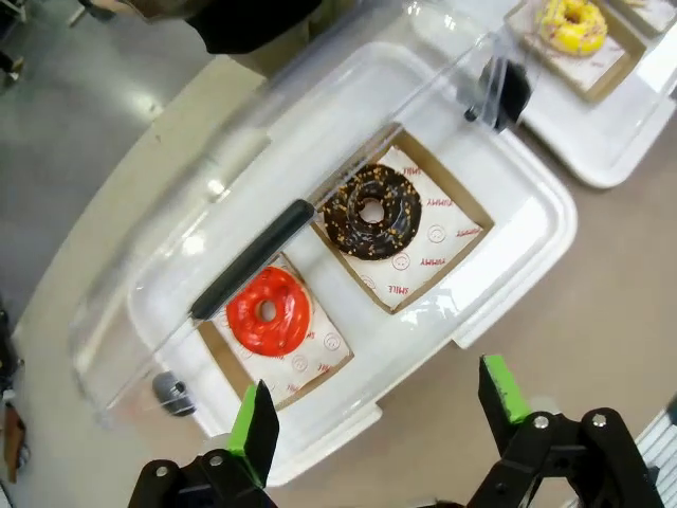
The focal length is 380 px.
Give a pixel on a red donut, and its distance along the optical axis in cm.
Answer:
[269,309], 36.4 cm

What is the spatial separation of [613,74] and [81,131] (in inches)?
72.15

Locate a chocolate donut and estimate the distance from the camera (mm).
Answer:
[371,211], 371 mm

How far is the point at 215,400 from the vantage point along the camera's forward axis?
369mm

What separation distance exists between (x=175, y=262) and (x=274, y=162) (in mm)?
153

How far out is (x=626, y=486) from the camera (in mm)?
63

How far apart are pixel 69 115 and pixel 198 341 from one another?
1.69m

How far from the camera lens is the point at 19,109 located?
1457mm

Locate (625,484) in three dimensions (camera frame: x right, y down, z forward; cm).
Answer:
(7.5, 5.6, 6.4)

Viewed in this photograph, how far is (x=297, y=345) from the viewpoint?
0.35 metres

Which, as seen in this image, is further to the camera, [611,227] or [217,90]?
[217,90]

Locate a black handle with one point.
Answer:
[251,260]

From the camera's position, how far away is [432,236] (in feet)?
1.22

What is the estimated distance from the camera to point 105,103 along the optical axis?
54.92 inches

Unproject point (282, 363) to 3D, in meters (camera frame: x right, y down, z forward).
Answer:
(-0.047, 0.099, 0.366)

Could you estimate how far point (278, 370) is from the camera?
0.37 metres

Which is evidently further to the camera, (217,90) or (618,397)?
(217,90)

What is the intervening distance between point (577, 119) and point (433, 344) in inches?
12.71

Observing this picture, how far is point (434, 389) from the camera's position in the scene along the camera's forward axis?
37.0 cm
